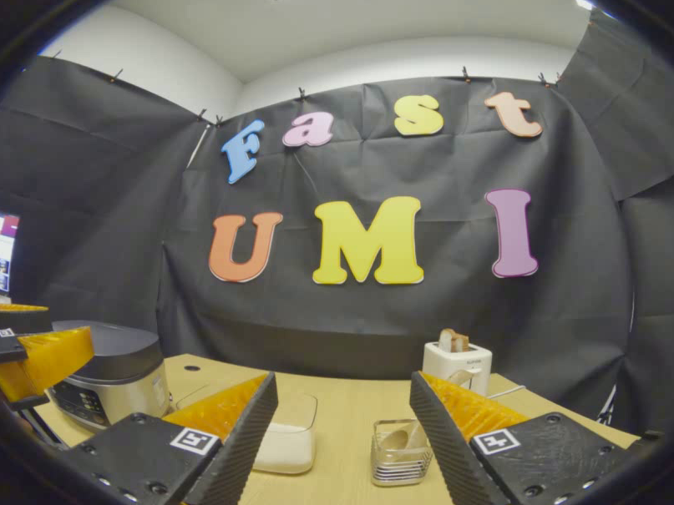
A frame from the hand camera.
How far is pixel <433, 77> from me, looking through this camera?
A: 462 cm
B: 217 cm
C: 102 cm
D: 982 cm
C
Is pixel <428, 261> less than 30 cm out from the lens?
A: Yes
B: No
B
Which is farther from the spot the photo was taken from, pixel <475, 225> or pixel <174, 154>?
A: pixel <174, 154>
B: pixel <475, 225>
A
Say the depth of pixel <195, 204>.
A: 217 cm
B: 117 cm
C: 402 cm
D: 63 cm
B
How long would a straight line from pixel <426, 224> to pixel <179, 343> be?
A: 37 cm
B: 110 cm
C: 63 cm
B
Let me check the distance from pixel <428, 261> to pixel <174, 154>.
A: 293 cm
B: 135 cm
B
